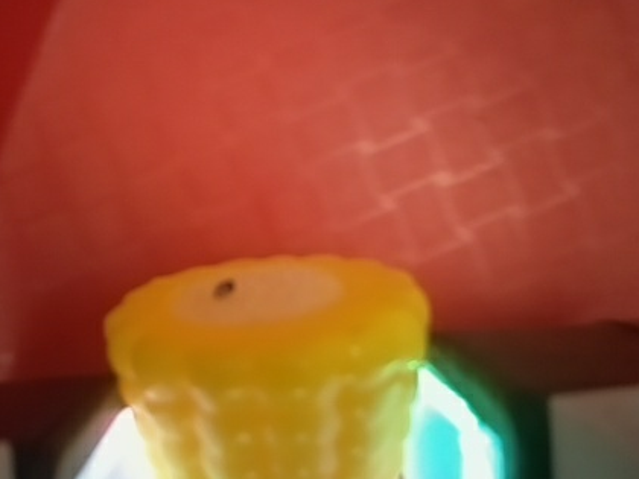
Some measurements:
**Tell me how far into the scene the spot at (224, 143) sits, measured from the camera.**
around 76 millimeters

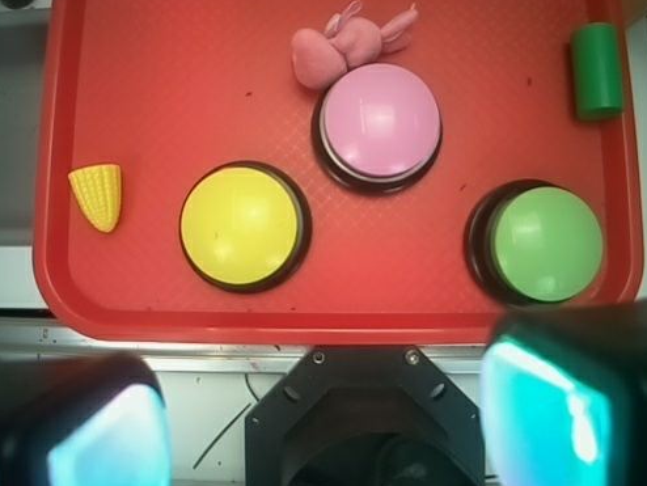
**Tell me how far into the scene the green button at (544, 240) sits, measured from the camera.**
around 255 millimeters

